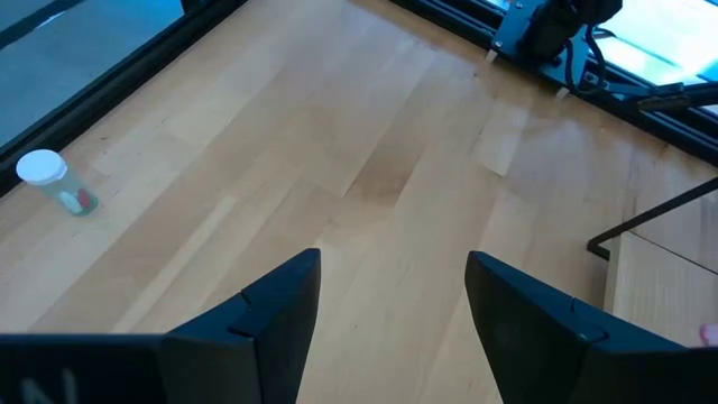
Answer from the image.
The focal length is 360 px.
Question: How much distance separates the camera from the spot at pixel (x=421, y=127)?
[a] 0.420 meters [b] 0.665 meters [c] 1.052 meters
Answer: a

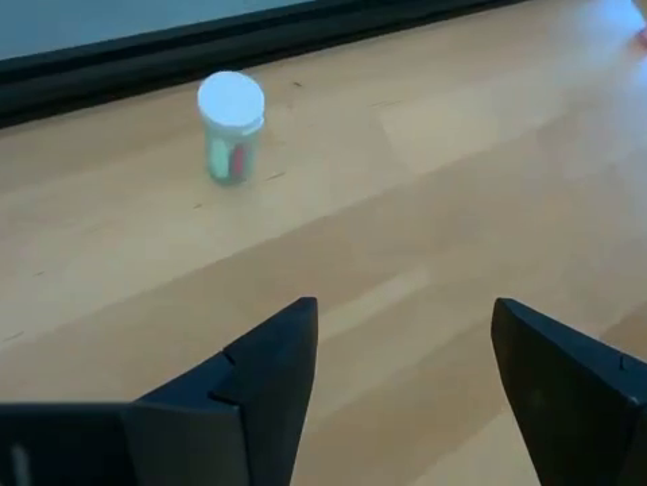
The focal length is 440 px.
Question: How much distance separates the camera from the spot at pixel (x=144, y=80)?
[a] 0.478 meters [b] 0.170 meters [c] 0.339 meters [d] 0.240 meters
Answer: d

